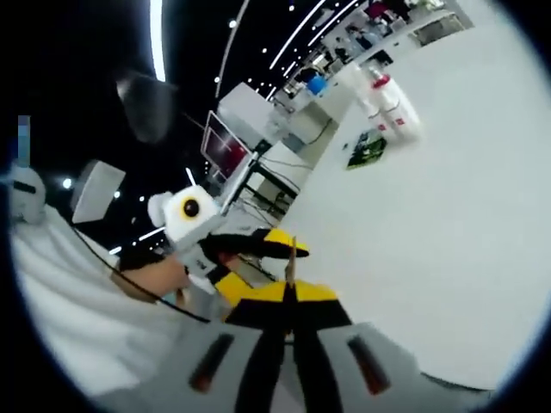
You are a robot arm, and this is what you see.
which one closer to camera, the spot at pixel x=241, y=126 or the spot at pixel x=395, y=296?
spot at pixel x=395, y=296

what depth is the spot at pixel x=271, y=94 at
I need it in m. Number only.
4.705

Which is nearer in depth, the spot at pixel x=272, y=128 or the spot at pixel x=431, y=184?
spot at pixel x=431, y=184

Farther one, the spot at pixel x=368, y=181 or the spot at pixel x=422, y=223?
spot at pixel x=368, y=181

